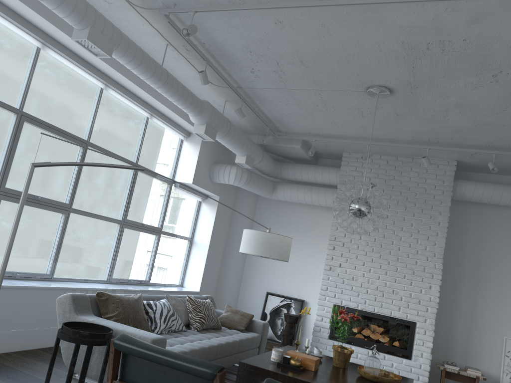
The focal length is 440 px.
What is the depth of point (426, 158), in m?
5.87
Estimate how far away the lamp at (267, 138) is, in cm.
638.9
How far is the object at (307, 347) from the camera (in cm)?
443.4
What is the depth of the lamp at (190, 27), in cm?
369.1
